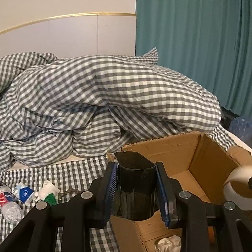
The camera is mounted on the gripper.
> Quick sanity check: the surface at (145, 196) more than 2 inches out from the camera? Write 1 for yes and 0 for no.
1
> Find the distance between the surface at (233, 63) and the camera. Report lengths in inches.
Estimated at 67.0 inches.
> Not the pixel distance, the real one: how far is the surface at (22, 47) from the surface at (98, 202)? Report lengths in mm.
That's roughly 1358 millimetres.
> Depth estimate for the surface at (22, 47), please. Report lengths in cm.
90.5 centimetres, roughly.
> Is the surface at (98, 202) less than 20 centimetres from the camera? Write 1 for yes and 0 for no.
1
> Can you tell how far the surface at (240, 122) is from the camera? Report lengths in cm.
Looks like 141.6 centimetres.
